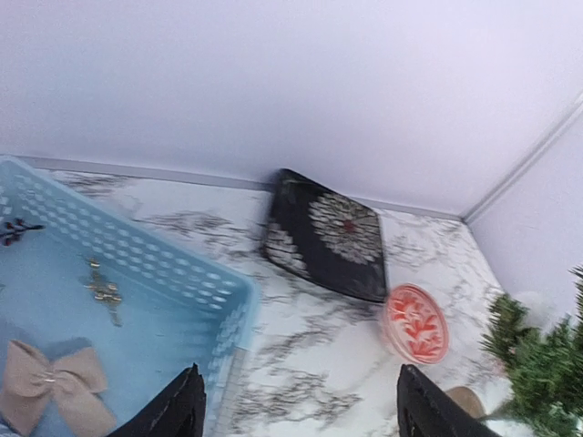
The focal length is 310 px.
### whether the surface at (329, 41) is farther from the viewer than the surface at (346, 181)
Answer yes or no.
No

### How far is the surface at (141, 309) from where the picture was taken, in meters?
0.271 m

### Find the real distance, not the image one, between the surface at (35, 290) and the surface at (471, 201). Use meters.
0.945 m

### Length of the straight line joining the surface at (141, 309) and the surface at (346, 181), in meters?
0.415 m

